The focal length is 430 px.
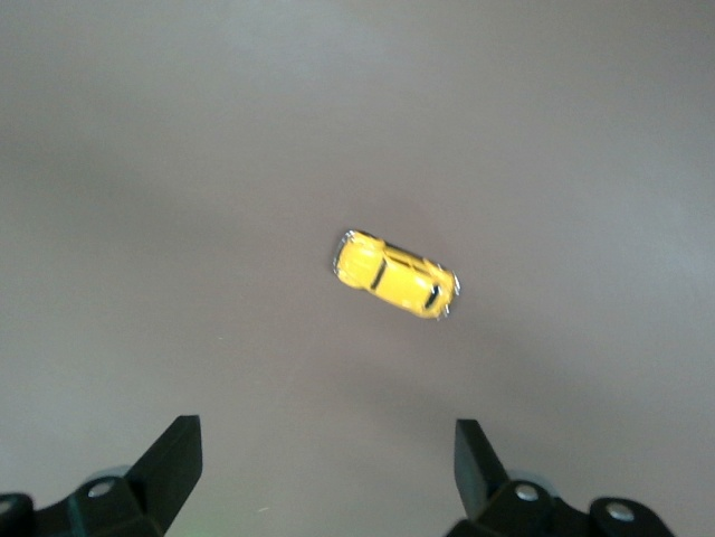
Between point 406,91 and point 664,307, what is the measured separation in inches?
11.76

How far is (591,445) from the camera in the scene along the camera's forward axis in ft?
1.384

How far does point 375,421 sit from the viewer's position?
1.438 feet

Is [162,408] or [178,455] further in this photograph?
[162,408]

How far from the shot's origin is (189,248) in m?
0.414

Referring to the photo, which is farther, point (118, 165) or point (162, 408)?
point (162, 408)

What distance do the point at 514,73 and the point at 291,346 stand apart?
1.036ft

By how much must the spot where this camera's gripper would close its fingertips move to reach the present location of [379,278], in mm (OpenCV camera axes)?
(27, -53, 201)

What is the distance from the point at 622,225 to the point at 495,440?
236 millimetres

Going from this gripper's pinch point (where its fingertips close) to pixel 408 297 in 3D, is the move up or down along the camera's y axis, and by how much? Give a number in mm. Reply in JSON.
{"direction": "up", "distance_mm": 37}

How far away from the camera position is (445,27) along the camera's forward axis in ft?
1.145

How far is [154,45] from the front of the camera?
373 millimetres

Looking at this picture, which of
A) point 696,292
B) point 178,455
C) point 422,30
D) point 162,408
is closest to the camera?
point 178,455

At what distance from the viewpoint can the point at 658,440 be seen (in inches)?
16.30

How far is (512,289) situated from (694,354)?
0.582 feet

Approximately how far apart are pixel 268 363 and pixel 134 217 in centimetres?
19.1

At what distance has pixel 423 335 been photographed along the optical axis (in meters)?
0.413

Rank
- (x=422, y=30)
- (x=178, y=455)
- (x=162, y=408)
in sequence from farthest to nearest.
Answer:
(x=162, y=408) → (x=422, y=30) → (x=178, y=455)

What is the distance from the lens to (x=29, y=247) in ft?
1.406

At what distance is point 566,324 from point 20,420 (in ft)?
1.930

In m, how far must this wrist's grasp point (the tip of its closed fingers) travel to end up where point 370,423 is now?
0.293

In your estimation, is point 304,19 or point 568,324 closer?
point 304,19

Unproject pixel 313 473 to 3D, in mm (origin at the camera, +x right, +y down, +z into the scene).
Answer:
(-50, 217, 460)

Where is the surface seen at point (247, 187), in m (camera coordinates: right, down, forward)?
(-0.103, -0.076, 0.395)

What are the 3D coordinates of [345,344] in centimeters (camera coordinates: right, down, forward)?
(-1.4, 7.2, 42.2)

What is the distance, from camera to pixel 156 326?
436 mm

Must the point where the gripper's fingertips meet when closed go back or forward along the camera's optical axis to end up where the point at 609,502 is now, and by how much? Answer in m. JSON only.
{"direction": "back", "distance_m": 0.064}
